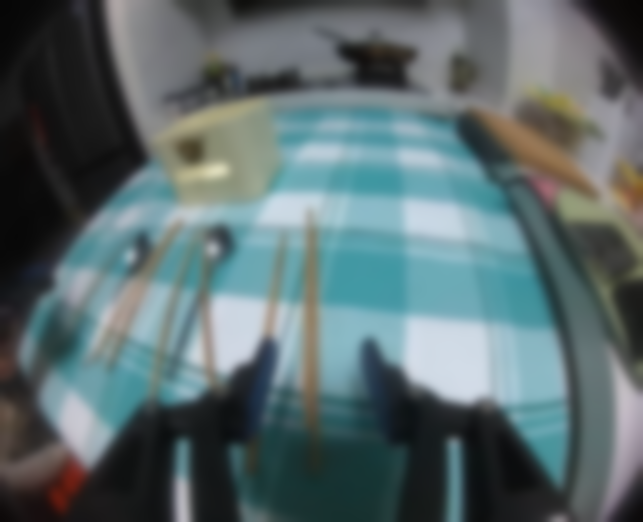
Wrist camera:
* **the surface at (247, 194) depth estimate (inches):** 12.3
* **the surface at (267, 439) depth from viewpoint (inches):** 5.7
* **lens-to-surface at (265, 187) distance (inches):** 12.9
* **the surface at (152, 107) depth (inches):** 24.5
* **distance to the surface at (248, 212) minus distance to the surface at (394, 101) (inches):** -8.7
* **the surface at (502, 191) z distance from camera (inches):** 11.6
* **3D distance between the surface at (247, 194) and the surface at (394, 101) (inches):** 20.9
